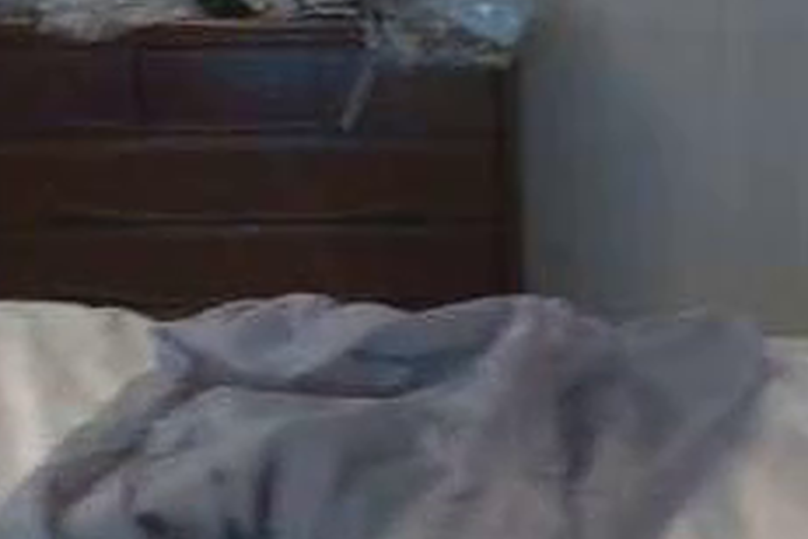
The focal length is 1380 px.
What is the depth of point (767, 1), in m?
3.157
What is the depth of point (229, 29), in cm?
268.7
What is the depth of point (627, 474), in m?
0.930
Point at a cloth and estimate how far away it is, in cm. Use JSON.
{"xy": [491, 442], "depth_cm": 89.2}
